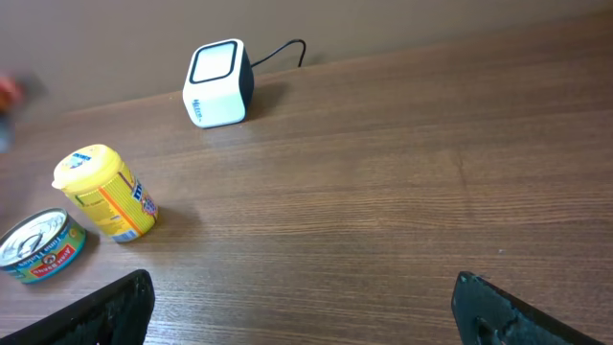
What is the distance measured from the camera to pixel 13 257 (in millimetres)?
301

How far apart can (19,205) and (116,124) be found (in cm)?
20.5

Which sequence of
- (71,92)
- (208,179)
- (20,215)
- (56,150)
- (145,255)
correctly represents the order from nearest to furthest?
(145,255) < (208,179) < (20,215) < (56,150) < (71,92)

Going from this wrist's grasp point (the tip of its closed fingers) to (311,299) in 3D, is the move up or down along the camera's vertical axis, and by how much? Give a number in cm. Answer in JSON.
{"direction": "down", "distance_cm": 6.0}

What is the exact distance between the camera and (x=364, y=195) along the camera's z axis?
0.295 metres

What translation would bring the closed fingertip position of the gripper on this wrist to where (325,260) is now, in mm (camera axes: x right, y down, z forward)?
(18, 37, 157)

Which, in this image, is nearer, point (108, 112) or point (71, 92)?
point (108, 112)

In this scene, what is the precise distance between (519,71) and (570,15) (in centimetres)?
19.7

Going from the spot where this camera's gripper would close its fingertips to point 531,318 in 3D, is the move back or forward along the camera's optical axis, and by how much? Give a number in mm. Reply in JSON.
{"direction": "back", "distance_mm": 30}

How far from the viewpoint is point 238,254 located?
0.911 ft

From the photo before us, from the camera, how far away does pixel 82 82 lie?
0.677 metres

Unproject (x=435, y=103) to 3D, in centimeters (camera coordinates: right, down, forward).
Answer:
(16.2, -8.3, 38.1)

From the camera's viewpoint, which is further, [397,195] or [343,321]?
[397,195]

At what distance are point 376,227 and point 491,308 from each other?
0.190m

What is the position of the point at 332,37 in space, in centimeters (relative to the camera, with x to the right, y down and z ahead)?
(5.2, -23.8, 55.2)

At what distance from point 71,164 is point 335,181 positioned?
0.248 metres

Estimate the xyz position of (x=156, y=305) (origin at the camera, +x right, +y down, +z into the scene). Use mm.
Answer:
(-122, 111, 256)

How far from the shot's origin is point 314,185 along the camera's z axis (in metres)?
0.322

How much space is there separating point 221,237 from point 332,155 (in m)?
0.148

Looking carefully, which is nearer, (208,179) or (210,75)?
(208,179)

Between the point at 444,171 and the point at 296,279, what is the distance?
0.171 meters

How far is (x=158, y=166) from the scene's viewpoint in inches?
16.79

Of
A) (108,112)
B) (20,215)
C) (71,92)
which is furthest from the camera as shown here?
(71,92)

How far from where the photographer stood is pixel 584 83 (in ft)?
1.124

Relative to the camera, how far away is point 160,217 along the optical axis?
0.342 m

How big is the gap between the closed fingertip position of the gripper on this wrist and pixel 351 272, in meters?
0.153

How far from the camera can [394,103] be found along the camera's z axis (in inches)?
15.89
